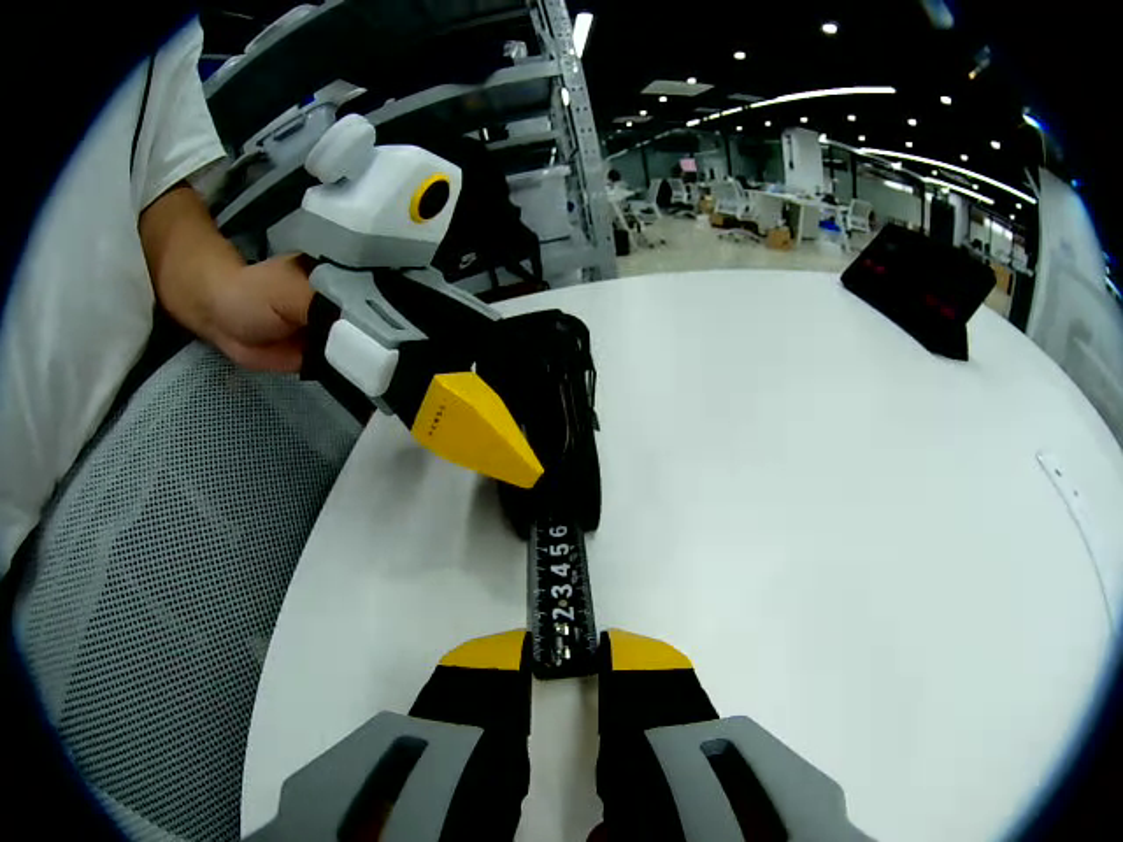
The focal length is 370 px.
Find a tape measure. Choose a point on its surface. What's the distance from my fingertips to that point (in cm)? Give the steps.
Where the fingertips would meet: at (577, 614), depth ≈ 12.5 cm
Tape measure: at (564, 627), depth ≈ 11.9 cm
Ahead = object depth - fingertip depth = 11.9 - 12.5 = -0.6 cm
Right of the fingertips ≈ -0.5 cm
Down from the fingertips ≈ 0.2 cm
Distance = sqrt(ahead^2 + right^2 + down^2) = sqrt((-0.6)^2 + (-0.5)^2 + 0.2^2) = 0.8 cm
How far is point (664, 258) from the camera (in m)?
3.070
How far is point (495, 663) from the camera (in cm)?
8.2
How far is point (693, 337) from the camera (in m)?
0.313
